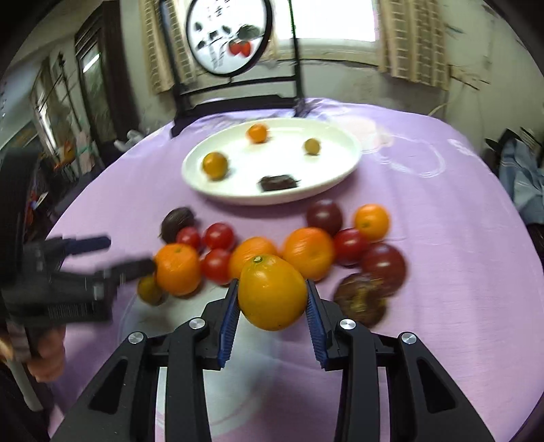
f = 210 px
### Ranking the objects by how close they appear to the image's bottom edge, closest first, does the smooth yellow-orange oval fruit at pixel [272, 295] rank above the small yellow fruit at pixel [214, 163]?
yes

### Rejecting the object shown lower in the frame, which of the small yellow fruit at pixel [214, 163] or the smooth yellow-orange oval fruit at pixel [272, 295] would be chosen?
the small yellow fruit

